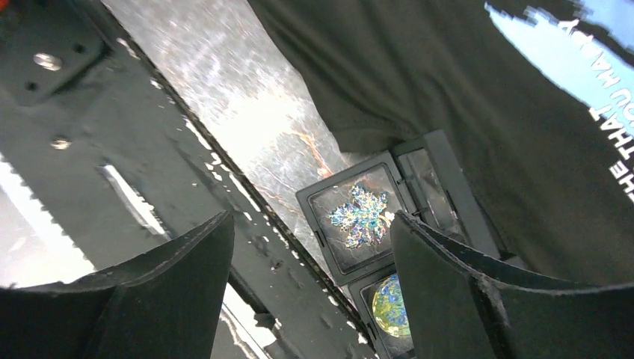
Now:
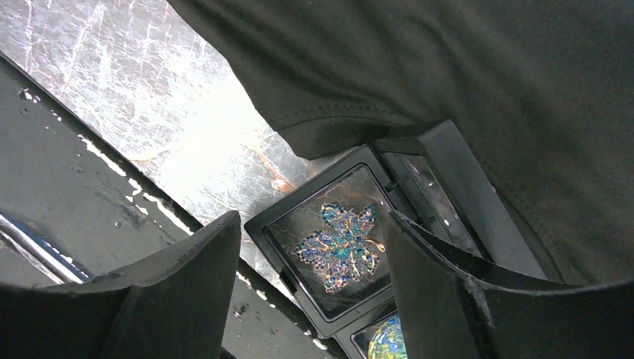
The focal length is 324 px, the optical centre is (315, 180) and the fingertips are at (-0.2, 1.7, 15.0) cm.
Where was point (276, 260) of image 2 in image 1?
[313, 222]
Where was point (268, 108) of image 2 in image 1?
[329, 115]
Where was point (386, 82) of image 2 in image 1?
[409, 112]
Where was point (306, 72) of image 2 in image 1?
[357, 97]
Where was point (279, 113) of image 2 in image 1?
[337, 119]
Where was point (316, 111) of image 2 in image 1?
[362, 122]
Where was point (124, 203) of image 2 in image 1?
[203, 170]
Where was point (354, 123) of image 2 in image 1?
[384, 134]
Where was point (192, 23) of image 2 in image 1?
[286, 55]
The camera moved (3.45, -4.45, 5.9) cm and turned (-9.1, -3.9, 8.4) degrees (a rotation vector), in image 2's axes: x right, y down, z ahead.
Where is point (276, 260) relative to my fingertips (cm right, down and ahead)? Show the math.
Match in image 1: (313, 222)
Lens distortion: small
Without the rotation = (313, 222) rotated by (9.1, 3.9, -8.4) degrees = (337, 169)
Parallax in y = 169 − 260 = -91 px
Pixels from centre = 169 − 180 = -11 px
Depth = (focal length × move down − pixels from centre × move ahead) / parallax = (324 × (-4.45) − (-11) × 5.9) / (-91) = (-1441.8 − (-64.9)) / (-91) = -1376.9 / (-91) = 15.1 cm
Right of the camera = (x − centre x) × depth / focal length = (276 − 315) × 15.1 / 324 = -1.8 cm
Down from the camera = (y − centre y) × depth / focal length = (260 − 180) × 15.1 / 324 = 3.7 cm
From the fingertips = (right, down, depth) − fingertips = (-1.8, 3.7, 15.1) − (-0.2, 1.7, 15.0) = (-1.6, 2.0, 0.1) cm
Between the fingers? maybe
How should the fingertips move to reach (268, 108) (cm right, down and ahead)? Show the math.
Match in image 1: (329, 115)
Lens distortion: small
Without the rotation = (329, 115) rotated by (9.1, 3.9, -8.4) degrees = (338, 56)
Parallax in x = 338 − 268 = 70 px
Pixels from centre = 338 − 315 = 23 px
Depth = (focal length × move right − pixels from centre × move ahead) / parallax = (324 × 3.45 − 23 × 5.9) / 70 = (1117.8 − 135.7) / 70 = 982.1 / 70 = 14.0 cm
Right of the camera = (x − centre x) × depth / focal length = (268 − 315) × 14.0 / 324 = -2.0 cm
Down from the camera = (y − centre y) × depth / focal length = (108 − 180) × 14.0 / 324 = -3.1 cm
From the fingertips = (right, down, depth) − fingertips = (-2.0, -3.1, 14.0) − (-0.2, 1.7, 15.0) = (-1.8, -4.8, -1.0) cm
Between the fingers? no
